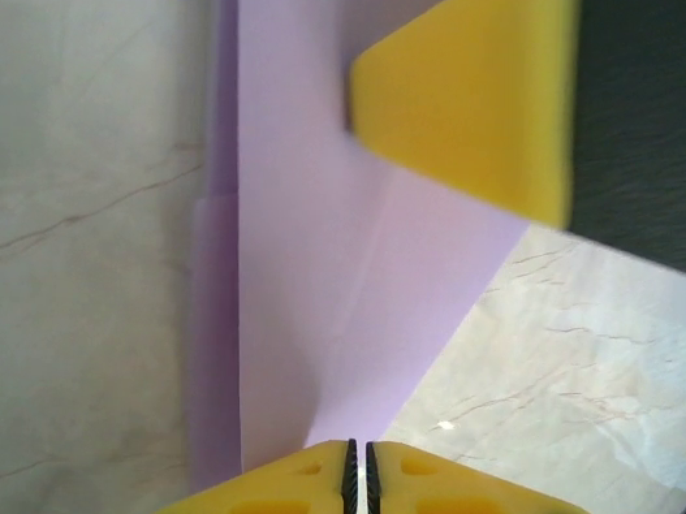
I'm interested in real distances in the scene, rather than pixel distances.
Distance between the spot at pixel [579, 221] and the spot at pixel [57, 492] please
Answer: around 8 cm
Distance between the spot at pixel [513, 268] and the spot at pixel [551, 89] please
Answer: around 8 cm
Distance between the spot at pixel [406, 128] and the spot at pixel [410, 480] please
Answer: around 5 cm
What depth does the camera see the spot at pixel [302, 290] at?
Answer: around 9 cm
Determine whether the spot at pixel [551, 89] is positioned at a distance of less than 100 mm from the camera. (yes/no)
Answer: yes
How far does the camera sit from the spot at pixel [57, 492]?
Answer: around 8 cm
